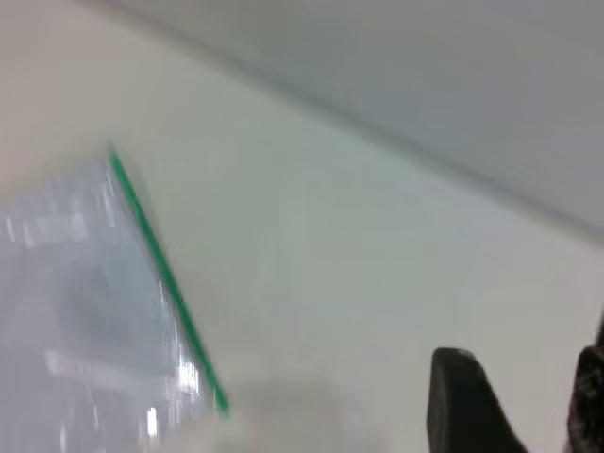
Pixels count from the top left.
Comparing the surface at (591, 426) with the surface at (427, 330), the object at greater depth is the surface at (427, 330).
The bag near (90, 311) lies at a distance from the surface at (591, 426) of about 22 in.
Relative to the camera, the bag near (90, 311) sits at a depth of 24 in.
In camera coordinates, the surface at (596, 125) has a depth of 23 in.
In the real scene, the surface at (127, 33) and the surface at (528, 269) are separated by 23 in, point to point.
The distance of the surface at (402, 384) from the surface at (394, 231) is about 7 in.
